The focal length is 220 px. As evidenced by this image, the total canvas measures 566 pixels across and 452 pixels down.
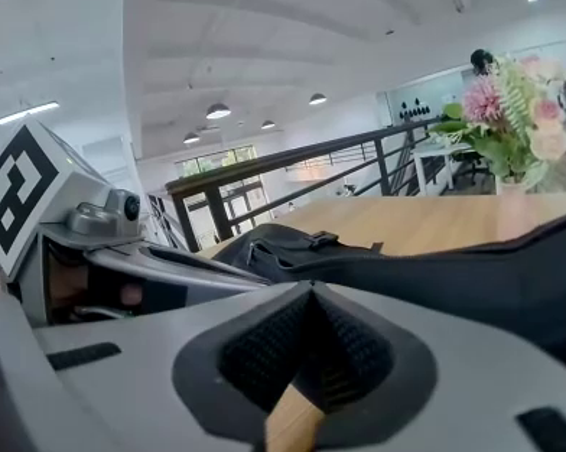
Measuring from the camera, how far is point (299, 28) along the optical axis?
3.206m

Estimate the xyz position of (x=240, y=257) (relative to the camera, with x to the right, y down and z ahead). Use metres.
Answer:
(-0.057, 0.043, 0.297)

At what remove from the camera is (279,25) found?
304.8cm

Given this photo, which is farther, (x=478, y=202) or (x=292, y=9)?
(x=292, y=9)

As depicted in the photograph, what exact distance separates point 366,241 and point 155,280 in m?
0.474

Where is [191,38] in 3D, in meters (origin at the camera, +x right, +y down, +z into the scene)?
(-1.791, -3.247, 2.923)

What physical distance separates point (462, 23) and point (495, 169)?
19.506 ft

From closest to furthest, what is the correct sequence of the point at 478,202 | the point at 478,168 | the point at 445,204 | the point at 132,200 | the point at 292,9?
the point at 132,200 < the point at 478,202 < the point at 445,204 < the point at 478,168 < the point at 292,9

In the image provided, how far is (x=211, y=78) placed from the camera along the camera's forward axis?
4.358m

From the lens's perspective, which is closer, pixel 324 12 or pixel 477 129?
pixel 477 129

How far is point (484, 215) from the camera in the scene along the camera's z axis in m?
0.389

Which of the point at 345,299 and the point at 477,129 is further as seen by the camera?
the point at 477,129

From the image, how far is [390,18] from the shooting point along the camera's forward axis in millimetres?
2945

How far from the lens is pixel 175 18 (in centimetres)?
232.3

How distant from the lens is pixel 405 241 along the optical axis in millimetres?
439

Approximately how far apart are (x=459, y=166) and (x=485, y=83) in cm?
363.9

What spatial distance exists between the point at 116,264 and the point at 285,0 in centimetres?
433.4

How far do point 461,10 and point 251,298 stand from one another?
637.4cm

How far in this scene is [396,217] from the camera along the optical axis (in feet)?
1.858

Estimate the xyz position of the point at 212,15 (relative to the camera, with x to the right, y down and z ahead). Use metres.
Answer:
(-1.274, -3.291, 2.469)

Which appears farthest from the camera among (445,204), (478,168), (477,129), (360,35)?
(360,35)

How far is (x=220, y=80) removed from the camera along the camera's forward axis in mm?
4530

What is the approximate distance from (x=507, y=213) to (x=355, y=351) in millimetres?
370
